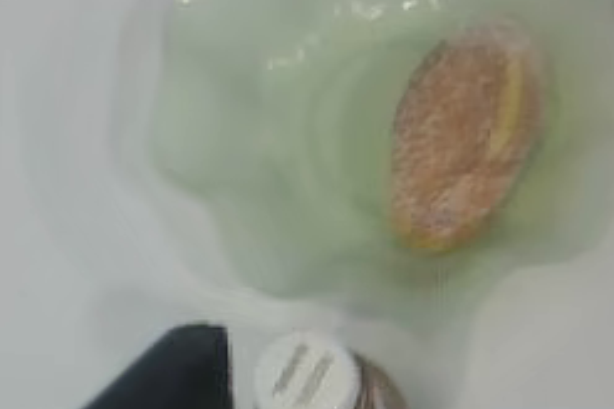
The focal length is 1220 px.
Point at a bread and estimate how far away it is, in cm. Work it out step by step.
Location: (471, 110)
Endpoints: (406, 244), (515, 25)
Apparent span = √((515 - 406)² + (244 - 25)²) = 245 px
True span ≈ 11.0 cm
Distance from the camera = focal length × true span / apparent span = 1220 × 11.0 / 245 = 54.8 cm
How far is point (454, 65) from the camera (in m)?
0.52
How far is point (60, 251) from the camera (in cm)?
55.3
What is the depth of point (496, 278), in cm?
55.1
